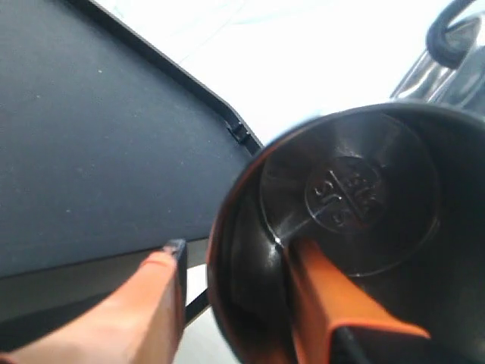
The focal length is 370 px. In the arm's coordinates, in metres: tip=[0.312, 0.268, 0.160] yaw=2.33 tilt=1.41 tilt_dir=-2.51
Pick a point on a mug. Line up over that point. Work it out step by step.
Mug: at (348, 190)
Spot straight below the gripper: (239, 266)
Error right in the image ~ 0.019 m
Error up in the image ~ 0.020 m
Image right, in the arm's axes = (cos(yaw), sin(yaw)) = (cos(2.33), sin(2.33)) = (-0.688, 0.725)
Image up, in the arm's axes = (-sin(yaw), cos(yaw)) = (-0.725, -0.688)
Move = error right * image right + error up * image up = 0.019 * (-0.688, 0.725) + 0.020 * (-0.725, -0.688) = (-0.028, 0.000) m
Goal = tip + move = (0.312, 0.268) + (-0.028, 0.000) = (0.284, 0.268) m
Length of the move = sqrt((-0.028)**2 + 0.000**2) = 0.028 m
Lined up before the move (within 0.02 m)? 0.028 >= 0.02, so no
